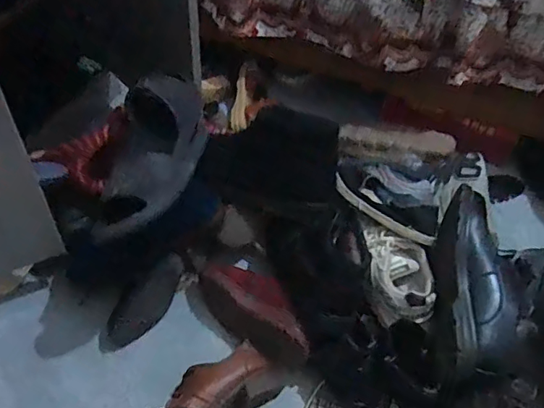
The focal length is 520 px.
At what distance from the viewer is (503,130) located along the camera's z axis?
1066mm

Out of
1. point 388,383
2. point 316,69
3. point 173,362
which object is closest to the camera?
point 388,383

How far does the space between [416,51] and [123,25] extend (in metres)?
0.667

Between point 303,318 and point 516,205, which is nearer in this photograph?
point 303,318

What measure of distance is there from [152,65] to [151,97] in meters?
0.537

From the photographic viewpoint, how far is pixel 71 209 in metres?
0.861

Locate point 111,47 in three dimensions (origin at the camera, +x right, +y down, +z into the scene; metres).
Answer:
(-0.371, -0.361, 1.197)

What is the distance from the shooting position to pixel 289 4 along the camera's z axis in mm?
1070

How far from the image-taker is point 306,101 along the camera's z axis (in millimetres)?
1236

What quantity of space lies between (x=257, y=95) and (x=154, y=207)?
2.040 feet

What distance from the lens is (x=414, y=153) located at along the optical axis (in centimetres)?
105.7

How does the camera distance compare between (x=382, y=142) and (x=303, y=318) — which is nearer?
(x=303, y=318)

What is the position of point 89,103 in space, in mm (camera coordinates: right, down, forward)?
(-421, -231, 1197)

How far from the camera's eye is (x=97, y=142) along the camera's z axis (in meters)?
0.834

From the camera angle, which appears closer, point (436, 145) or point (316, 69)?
point (436, 145)

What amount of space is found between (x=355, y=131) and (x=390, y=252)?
389 mm

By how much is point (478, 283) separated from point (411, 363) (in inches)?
5.70

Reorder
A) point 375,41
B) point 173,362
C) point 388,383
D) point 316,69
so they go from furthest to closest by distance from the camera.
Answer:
1. point 316,69
2. point 375,41
3. point 173,362
4. point 388,383

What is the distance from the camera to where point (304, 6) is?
1.071 metres

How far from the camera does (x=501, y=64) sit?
0.984 metres

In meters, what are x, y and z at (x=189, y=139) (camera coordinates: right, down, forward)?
(-0.128, -0.100, 0.808)

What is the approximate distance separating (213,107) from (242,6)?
0.725 feet

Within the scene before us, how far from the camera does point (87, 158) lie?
82.9 cm
